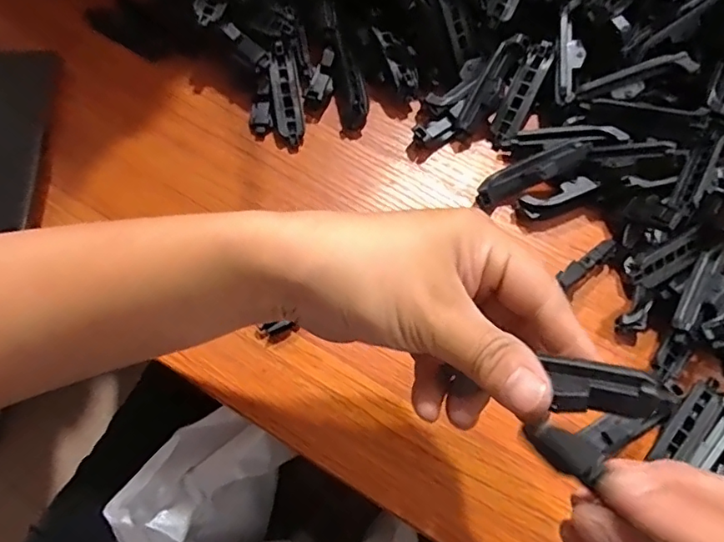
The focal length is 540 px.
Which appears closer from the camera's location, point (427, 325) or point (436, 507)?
point (427, 325)

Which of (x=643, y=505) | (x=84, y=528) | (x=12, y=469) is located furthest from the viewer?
(x=12, y=469)

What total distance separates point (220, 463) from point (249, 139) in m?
0.24

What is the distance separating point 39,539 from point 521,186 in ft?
1.56

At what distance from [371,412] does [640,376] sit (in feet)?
0.51

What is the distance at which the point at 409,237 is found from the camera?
0.19 metres

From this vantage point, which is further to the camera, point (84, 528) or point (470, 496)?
point (84, 528)

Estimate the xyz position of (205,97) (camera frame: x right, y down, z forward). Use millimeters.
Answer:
(-111, -122, 382)

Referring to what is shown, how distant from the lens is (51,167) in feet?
1.19

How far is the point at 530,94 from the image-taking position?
36.1 cm

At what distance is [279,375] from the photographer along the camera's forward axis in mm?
310

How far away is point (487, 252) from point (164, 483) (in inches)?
13.09

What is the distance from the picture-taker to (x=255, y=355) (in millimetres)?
313

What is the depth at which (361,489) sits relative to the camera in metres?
0.29

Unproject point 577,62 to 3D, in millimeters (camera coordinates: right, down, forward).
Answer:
(141, -136, 357)

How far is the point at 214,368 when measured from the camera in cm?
30.9

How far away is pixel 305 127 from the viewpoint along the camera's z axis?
1.210ft

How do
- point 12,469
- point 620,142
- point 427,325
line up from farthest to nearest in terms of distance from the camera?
point 12,469 > point 620,142 > point 427,325

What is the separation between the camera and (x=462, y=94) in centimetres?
36.7

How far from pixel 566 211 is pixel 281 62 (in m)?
0.21

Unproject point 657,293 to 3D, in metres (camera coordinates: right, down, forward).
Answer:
(0.170, 0.013, 0.313)

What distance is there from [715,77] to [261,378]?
335 millimetres
